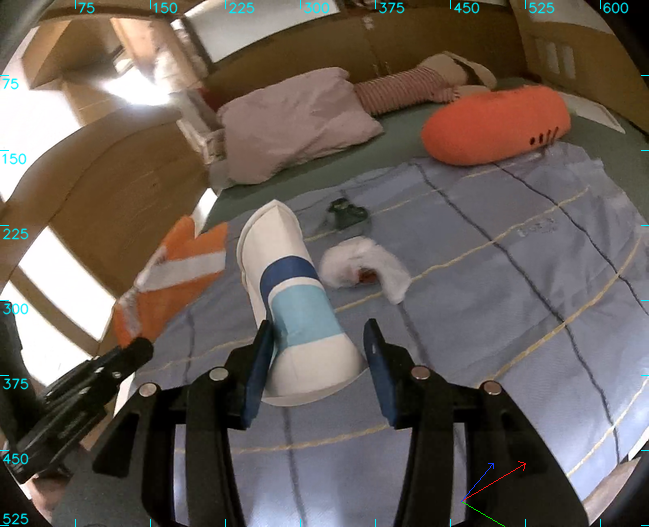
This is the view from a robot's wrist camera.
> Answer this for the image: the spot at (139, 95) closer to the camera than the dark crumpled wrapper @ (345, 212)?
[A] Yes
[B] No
B
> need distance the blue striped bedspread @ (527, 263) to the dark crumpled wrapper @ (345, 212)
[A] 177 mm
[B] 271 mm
B
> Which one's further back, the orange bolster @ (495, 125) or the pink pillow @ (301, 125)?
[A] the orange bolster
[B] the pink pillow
B
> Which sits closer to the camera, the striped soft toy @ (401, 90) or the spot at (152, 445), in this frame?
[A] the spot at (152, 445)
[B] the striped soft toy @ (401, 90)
A
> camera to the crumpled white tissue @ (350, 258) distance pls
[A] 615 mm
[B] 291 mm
B
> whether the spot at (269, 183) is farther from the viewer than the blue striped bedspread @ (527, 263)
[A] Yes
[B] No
A
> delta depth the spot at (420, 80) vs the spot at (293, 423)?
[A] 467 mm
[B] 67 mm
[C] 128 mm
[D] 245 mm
A
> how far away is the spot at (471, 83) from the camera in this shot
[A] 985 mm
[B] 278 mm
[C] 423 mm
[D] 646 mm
D
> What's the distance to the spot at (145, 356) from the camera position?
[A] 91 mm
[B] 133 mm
B
